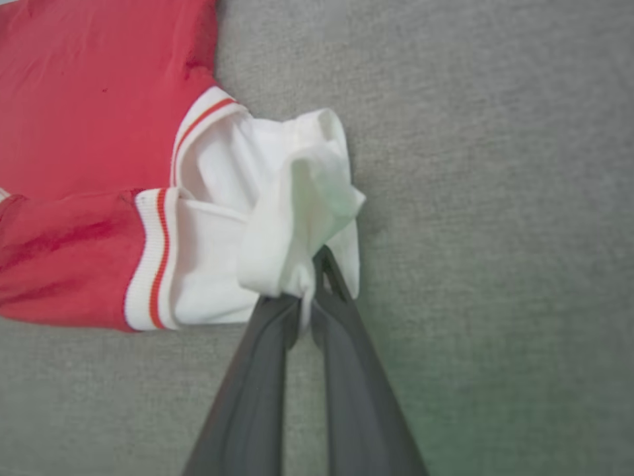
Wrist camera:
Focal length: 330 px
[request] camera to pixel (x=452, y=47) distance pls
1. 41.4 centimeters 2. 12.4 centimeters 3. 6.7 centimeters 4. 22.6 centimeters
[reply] 2
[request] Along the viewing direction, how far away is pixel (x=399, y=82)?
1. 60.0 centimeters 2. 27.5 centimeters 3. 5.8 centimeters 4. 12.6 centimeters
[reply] 4
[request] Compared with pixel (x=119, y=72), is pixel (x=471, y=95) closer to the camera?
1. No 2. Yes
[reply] 2
